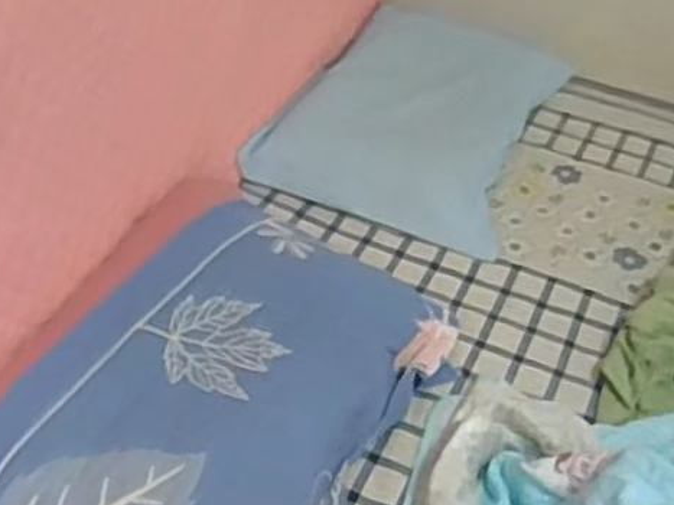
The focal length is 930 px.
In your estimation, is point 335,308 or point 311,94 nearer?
point 335,308

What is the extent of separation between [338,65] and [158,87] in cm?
60.0

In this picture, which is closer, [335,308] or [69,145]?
[69,145]

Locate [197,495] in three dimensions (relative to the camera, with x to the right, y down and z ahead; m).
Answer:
(-0.146, 0.254, 0.959)

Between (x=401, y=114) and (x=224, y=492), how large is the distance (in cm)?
92.7

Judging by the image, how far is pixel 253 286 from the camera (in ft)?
3.928

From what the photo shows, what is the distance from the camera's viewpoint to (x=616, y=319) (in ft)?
4.527

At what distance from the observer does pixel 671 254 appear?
150.4 centimetres

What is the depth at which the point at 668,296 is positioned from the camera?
51.07 inches

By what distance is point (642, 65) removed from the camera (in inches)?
86.29

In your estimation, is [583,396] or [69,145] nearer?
[69,145]

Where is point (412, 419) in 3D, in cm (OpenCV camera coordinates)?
(9.8, 21.7, 119.9)

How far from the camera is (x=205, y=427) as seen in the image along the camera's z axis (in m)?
1.026

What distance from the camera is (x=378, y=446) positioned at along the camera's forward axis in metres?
1.155

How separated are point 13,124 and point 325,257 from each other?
0.456 meters

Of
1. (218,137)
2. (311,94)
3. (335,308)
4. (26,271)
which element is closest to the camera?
(26,271)

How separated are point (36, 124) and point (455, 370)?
0.630 meters

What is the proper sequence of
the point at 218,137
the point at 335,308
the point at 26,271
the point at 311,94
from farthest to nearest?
the point at 311,94
the point at 218,137
the point at 335,308
the point at 26,271

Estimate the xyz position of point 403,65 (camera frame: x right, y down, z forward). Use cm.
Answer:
(12.9, -36.1, 181.7)

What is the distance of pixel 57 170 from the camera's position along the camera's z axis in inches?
42.62

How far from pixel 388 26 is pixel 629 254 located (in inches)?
28.40

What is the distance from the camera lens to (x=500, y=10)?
2.174 m

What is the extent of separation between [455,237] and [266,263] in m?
0.390
